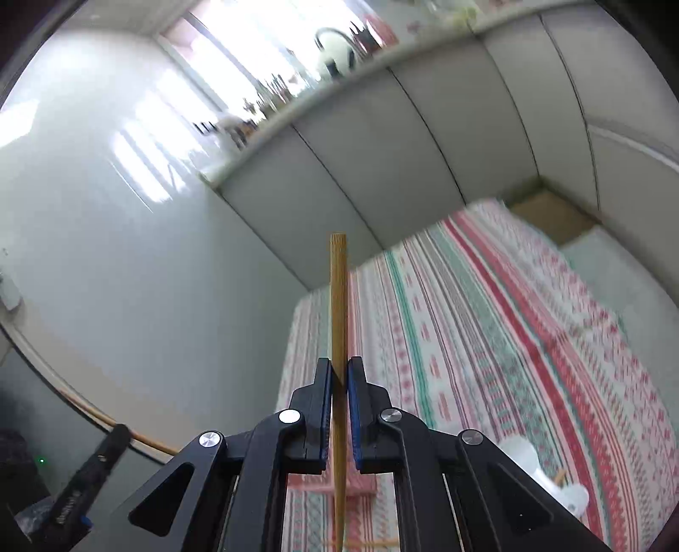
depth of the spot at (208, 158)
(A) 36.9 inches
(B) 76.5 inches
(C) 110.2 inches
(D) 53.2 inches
A
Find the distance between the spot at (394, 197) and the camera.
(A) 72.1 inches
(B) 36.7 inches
B
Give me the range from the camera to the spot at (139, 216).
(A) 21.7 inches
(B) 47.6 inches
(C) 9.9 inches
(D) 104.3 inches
A
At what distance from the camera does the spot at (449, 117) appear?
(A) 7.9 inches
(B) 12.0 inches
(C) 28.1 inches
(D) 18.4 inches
C
